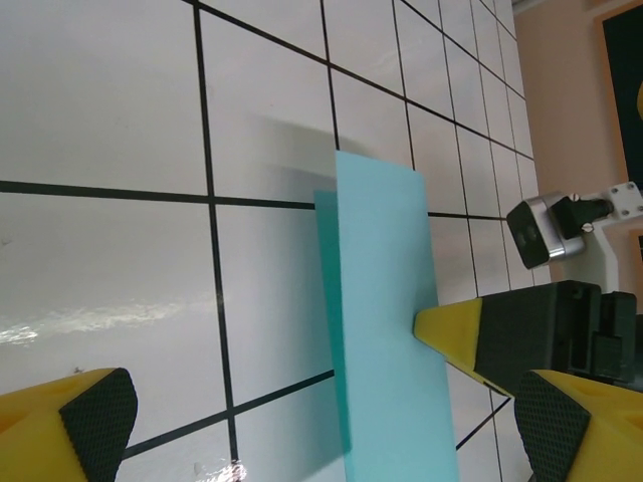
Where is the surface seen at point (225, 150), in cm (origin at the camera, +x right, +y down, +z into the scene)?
(-4.7, -4.7, 20.0)

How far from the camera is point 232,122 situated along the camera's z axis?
0.205 metres

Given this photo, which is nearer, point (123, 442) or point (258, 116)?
point (123, 442)

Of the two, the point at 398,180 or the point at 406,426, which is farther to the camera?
the point at 398,180

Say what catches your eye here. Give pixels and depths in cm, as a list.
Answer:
- paper (387, 331): 20.9 cm

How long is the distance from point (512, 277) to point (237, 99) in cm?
41.4

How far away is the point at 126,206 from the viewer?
0.161 meters

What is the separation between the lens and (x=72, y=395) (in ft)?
0.251

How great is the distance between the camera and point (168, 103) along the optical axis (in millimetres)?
180

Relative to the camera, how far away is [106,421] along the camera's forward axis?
8.3 cm

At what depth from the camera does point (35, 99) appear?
14.2cm

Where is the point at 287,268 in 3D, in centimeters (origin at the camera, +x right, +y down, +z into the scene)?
(-1.8, 1.4, 22.0)

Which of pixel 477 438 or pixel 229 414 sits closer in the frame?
pixel 229 414

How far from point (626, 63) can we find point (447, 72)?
1.324 feet

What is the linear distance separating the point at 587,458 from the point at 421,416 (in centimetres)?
16.0

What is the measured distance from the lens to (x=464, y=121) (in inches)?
17.26

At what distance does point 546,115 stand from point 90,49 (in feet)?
2.355

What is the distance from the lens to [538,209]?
0.790 feet
